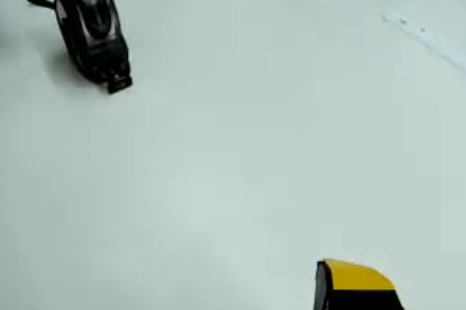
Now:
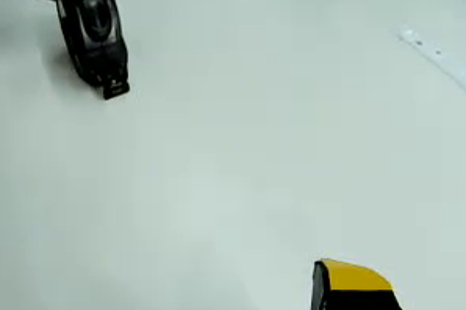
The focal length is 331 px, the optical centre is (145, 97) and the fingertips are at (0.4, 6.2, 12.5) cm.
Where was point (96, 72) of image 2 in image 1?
[99, 69]
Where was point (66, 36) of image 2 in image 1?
[66, 37]
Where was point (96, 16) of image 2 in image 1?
[96, 14]
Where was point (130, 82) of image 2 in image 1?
[133, 77]
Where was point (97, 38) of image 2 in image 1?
[98, 35]
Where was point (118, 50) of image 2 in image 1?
[119, 47]
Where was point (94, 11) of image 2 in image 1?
[94, 9]
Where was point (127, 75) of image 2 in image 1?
[129, 70]
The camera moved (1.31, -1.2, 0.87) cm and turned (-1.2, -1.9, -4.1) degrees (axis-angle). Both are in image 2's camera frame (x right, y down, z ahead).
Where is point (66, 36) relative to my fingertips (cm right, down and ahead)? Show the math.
Same point in image 1: (66, 37)
Lens distortion: small
Without the rotation = (66, 37) rotated by (1.2, 1.9, 4.1) degrees = (82, 25)
Parallax in x = 82 - 66 = 16 px
Pixels from centre = 82 - 145 = -63 px
Depth = (focal length * move right - pixels from centre * move ahead) / parallax = (331 * 1.31 - (-63) * 0.87) / 16 = (433.61 - (-54.81)) / 16 = 488.42 / 16 = 30.5 cm
Right of the camera ≈ -7.6 cm
Down from the camera ≈ -5.8 cm
From the fingertips = (right, down, depth) - fingertips = (-7.6, -5.8, 30.5) - (0.4, 6.2, 12.5) = (-8.0, -12.0, 18.0) cm
If I closed now, would that point be between the fingertips? no
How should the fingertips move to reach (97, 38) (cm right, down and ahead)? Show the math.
Same point in image 1: (98, 35)
Lens distortion: small
Without the rotation = (98, 35) rotated by (1.2, 1.9, 4.1) degrees = (114, 25)
Parallax in x = 114 - 97 = 17 px
Pixels from centre = 114 - 145 = -31 px
Depth = (focal length * move right - pixels from centre * move ahead) / parallax = (331 * 1.31 - (-31) * 0.87) / 17 = (433.61 - (-26.97)) / 17 = 460.58 / 17 = 27.1 cm
Right of the camera = (x - centre x) * depth / focal length = (97 - 145) * 27.1 / 331 = -3.9 cm
Down from the camera = (y - centre y) * depth / focal length = (38 - 97) * 27.1 / 331 = -4.8 cm
From the fingertips = (right, down, depth) - fingertips = (-3.9, -4.8, 27.1) - (0.4, 6.2, 12.5) = (-4.3, -11.0, 14.6) cm
If I closed now, would that point be between the fingertips? no
